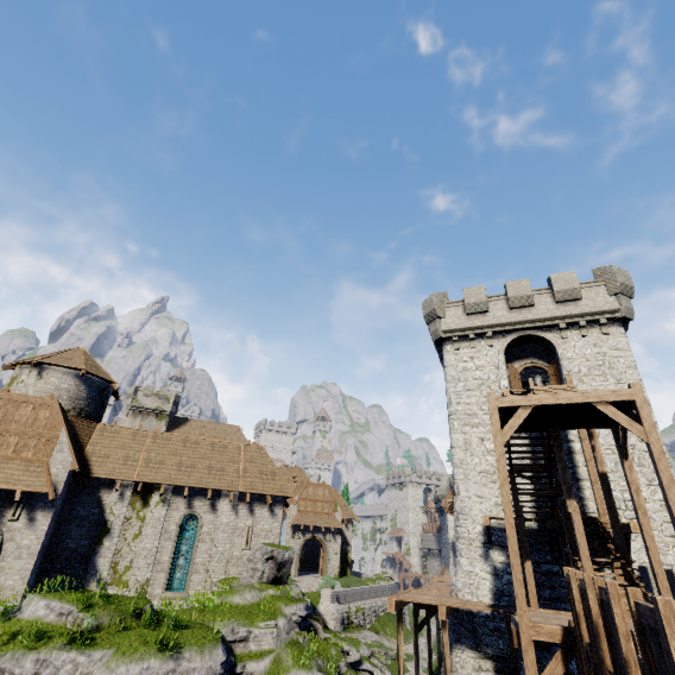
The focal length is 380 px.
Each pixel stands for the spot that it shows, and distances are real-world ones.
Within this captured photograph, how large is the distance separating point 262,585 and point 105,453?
11.6 metres

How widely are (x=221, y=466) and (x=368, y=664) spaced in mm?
14176

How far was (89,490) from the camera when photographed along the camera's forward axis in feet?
68.8

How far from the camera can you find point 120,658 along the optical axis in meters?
12.2

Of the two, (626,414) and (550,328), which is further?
(550,328)

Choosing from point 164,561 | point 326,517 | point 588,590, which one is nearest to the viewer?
point 588,590

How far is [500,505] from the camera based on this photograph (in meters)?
19.7

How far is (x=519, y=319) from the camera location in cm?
2315

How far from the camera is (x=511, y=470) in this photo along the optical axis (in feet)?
51.8

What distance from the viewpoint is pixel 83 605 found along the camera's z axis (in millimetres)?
13379

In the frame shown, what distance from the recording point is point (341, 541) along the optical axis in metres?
45.7

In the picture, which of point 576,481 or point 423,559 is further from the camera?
point 423,559

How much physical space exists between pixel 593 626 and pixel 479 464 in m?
14.6

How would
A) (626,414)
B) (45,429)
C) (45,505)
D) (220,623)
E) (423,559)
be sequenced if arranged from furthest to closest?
(423,559) → (45,429) → (45,505) → (220,623) → (626,414)

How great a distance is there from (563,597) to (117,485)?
2259 cm

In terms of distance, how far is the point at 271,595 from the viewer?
19.0 metres

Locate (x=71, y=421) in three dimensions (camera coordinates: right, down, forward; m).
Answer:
(-15.43, 4.86, 22.08)

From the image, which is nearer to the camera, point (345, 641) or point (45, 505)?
point (45, 505)

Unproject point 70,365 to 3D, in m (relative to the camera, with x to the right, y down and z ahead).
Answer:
(-16.29, 1.70, 23.12)

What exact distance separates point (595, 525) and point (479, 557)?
18.2 feet

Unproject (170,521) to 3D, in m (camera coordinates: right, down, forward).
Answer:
(-9.54, 10.48, 21.93)

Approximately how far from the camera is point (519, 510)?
15228 millimetres

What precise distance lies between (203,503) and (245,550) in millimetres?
3727
